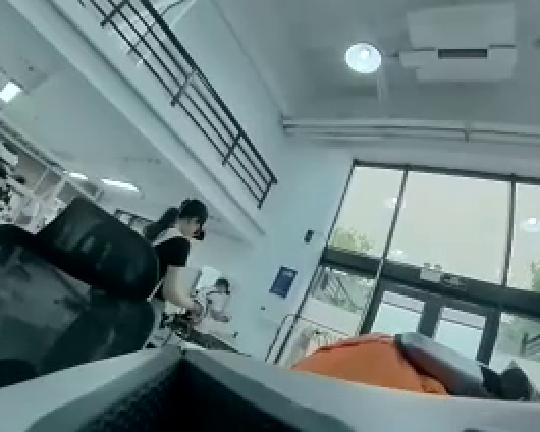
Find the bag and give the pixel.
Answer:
[369, 363]

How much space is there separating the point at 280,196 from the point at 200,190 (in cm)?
180.4

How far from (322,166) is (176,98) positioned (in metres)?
2.924

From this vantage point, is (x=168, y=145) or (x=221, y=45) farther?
(x=221, y=45)

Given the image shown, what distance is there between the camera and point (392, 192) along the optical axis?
504.9 centimetres

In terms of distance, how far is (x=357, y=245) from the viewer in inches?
189.86

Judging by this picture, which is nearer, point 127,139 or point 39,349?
point 39,349

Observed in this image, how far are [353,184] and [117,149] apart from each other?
3859 millimetres

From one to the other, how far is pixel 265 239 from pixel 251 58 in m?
2.988

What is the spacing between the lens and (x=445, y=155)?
4.705 metres

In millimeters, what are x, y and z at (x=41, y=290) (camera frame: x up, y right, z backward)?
(-177, -486, -547)

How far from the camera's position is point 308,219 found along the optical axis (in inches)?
200.57

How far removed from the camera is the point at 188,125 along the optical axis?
347.9 centimetres

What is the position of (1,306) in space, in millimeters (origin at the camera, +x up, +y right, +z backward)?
(-202, -528, -463)

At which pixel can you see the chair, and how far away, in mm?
(43, 310), 549 mm

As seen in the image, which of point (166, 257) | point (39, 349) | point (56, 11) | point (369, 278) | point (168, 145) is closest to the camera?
point (39, 349)

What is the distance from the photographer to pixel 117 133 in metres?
3.432

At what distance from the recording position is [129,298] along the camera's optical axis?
2.451 feet

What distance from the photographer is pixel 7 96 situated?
10.413ft
